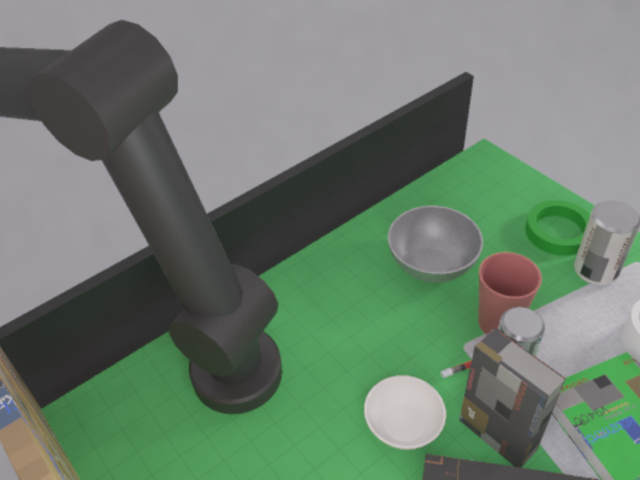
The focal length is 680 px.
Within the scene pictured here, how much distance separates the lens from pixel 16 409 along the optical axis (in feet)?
1.713

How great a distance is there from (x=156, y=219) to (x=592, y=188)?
85.77 inches

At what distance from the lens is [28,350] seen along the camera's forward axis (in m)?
0.939

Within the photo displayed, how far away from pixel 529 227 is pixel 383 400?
1.293 feet

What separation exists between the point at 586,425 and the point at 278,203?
1.801 ft

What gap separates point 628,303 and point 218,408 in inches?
24.26

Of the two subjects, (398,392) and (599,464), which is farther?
(398,392)

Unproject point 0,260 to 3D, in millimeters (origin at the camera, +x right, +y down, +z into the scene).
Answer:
(-1148, 74, 2425)

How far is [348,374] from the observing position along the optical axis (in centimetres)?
96.2

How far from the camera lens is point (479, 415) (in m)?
0.860

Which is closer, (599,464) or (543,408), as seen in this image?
(543,408)

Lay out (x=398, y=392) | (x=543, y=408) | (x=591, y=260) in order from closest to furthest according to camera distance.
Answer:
(x=543, y=408)
(x=398, y=392)
(x=591, y=260)

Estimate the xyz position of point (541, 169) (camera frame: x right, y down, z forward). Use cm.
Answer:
(84.6, -27.1, 263.6)

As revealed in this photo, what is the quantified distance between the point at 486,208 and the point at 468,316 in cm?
23.6

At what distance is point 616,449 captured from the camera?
844mm

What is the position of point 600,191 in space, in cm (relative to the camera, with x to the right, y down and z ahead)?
(102.7, -17.7, 253.7)

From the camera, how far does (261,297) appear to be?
33.81 inches

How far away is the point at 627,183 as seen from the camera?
256.1 cm

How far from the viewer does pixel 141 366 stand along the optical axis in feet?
3.231

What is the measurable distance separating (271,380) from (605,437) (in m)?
0.424

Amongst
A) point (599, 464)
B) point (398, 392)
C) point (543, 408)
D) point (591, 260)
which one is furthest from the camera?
point (591, 260)

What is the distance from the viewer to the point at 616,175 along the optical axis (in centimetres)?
259.5
